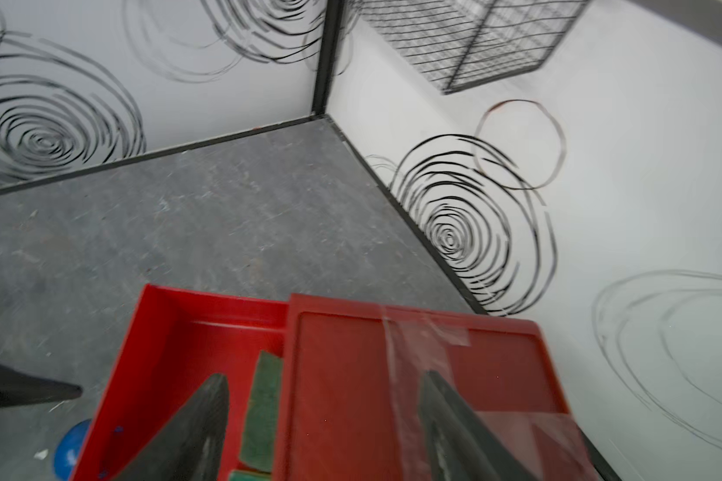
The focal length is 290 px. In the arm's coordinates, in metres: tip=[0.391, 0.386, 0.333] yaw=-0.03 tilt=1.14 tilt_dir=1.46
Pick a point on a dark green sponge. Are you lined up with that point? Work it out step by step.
Dark green sponge: at (266, 406)
Where the gripper would land, going straight down: (297, 420)
Gap right in the image ≈ -0.018 m
Gap up in the image ≈ 0.012 m
Image right, in the arm's axes = (cos(yaw), sin(yaw)) = (cos(-0.03), sin(-0.03)) = (1.000, -0.030)
Image up, in the arm's axes = (-sin(yaw), cos(yaw)) = (0.030, 1.000)
Move = gap right · image right + gap up · image up = -0.018 · (1.000, -0.030) + 0.012 · (0.030, 1.000) = (-0.018, 0.013) m
Goal = tip + move = (0.391, 0.386) + (-0.018, 0.013) = (0.373, 0.399) m
Length of the move = √((-0.018)² + 0.013²) = 0.022 m
Lined up (within 0.02 m)? 0.022 ≥ 0.02, so no
